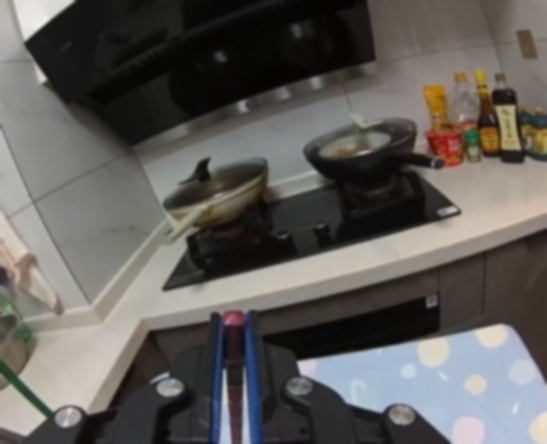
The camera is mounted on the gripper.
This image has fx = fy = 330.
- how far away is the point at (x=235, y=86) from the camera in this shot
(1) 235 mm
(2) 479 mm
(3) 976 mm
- 3
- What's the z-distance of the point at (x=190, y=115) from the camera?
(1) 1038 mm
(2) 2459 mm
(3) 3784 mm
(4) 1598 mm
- 1
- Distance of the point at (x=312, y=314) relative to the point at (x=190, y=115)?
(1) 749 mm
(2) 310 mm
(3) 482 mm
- 1
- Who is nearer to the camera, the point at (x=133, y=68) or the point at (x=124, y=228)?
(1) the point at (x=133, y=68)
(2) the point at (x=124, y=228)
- 1
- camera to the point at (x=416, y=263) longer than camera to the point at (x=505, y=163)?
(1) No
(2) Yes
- 1
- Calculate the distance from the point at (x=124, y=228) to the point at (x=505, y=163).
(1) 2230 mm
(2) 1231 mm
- 2
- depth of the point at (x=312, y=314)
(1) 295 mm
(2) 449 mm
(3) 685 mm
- 3
